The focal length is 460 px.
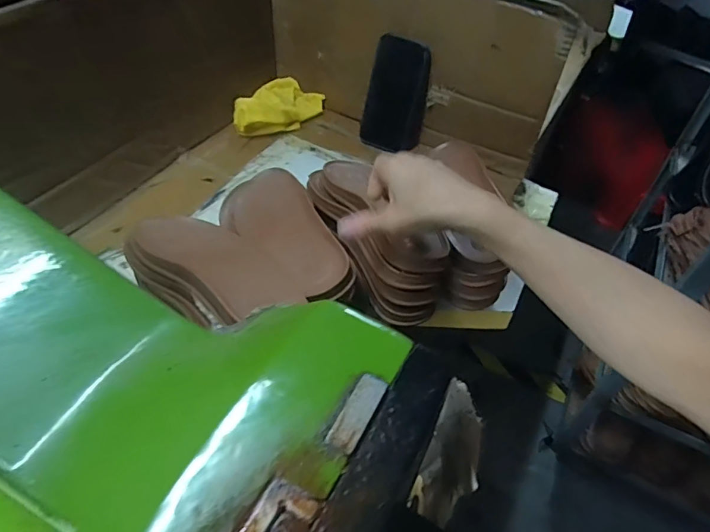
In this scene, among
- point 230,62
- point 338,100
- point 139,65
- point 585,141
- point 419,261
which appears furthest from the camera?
point 585,141

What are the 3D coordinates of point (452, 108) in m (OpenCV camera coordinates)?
(0.154, -0.247, 0.715)

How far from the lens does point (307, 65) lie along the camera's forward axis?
2.670 feet

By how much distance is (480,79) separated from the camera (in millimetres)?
680

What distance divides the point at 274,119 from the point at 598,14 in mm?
1104

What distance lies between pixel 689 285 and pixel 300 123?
0.66 meters

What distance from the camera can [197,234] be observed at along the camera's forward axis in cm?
52.8

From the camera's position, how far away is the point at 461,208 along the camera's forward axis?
35.8 cm

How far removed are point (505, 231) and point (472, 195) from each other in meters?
0.04

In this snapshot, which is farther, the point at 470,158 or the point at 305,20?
the point at 305,20

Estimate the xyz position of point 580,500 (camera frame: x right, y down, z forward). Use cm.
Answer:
(57.1, 59.2, 112.9)

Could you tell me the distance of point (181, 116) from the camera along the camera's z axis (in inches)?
28.26

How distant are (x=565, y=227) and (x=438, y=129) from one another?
5.119ft

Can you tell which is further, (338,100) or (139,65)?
(338,100)

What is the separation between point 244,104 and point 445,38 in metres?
0.33

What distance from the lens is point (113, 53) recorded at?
60.9cm

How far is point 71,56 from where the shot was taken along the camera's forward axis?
1.867 ft

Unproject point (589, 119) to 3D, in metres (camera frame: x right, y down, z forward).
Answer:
(0.929, -0.584, 1.766)

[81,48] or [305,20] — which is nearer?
[81,48]

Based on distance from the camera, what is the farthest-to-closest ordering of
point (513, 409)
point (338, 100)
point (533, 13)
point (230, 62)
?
point (513, 409), point (338, 100), point (230, 62), point (533, 13)

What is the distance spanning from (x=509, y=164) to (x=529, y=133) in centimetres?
6.2

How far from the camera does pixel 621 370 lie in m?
0.34

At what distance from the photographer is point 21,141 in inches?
21.31
